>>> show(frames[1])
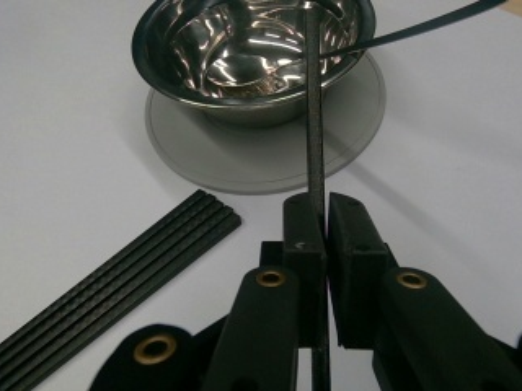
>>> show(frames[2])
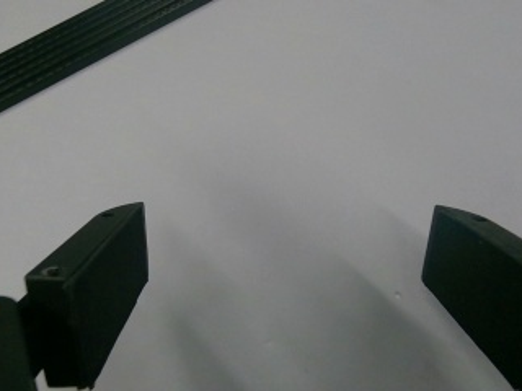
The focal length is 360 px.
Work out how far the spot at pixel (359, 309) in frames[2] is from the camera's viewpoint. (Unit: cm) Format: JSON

{"answer_cm": 11.5}

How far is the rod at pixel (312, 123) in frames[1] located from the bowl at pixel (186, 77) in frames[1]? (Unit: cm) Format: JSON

{"answer_cm": 15.0}

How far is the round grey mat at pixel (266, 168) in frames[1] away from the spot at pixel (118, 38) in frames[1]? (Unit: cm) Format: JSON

{"answer_cm": 18.9}

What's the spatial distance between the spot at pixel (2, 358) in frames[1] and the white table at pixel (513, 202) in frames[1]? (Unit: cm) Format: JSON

{"answer_cm": 26.3}

